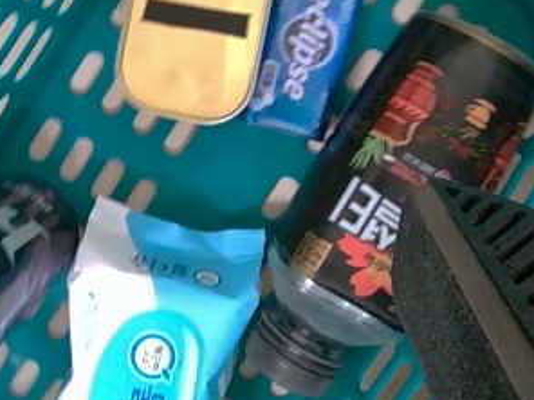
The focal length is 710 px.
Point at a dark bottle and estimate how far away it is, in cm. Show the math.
Pixel: (406, 170)
Edge pixels: (271, 383), (492, 34)
Apparent size = √((492 - 271)² + (383 - 34)²) = 413 px
Real size ≈ 16.4 cm
Distance from the camera = focal length · real size / apparent size = 710 · 16.4 / 413 = 28.2 cm
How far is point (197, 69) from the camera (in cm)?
28.1
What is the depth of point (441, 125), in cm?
26.5
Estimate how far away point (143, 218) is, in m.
0.317
